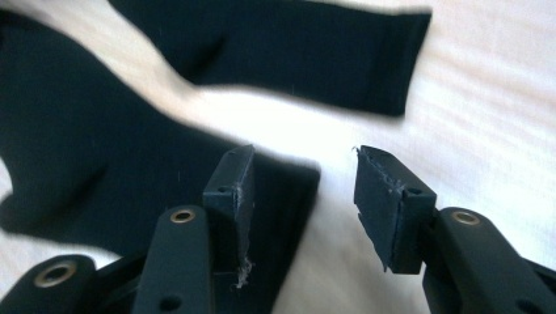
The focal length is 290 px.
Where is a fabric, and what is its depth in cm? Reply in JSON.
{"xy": [329, 54], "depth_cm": 16.0}
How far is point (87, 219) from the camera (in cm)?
13.6
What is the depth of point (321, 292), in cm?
11.6
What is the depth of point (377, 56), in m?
0.156
